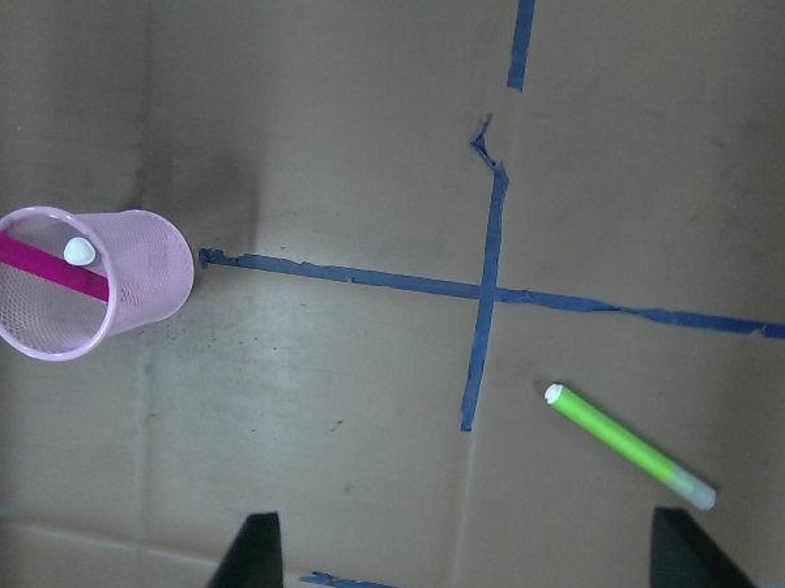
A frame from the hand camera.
Say the move that gets the fingers lined up with the pink cup. In cm, please. A rough figure will do. Number only. Positive means right and up.
Answer:
[-24, +3]
If the end effector travels 30 centimetres straight along where it's pointed, does it stop short of the pink cup? (yes/no)
Answer:
No
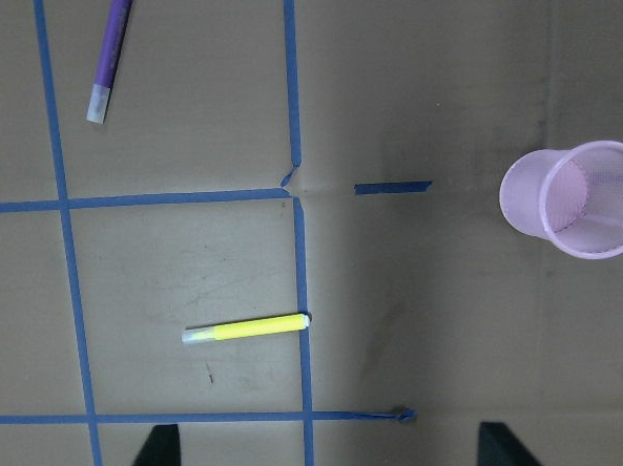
Say the move that gets the fingers lined up with the purple pen. In cm, please. A rough figure will do. Number only. Use signs: + is right and up.
Answer:
[-20, +18]
If the end effector travels 74 centimetres straight along where it's pointed, does it stop short of the purple pen? (yes/no)
Answer:
No
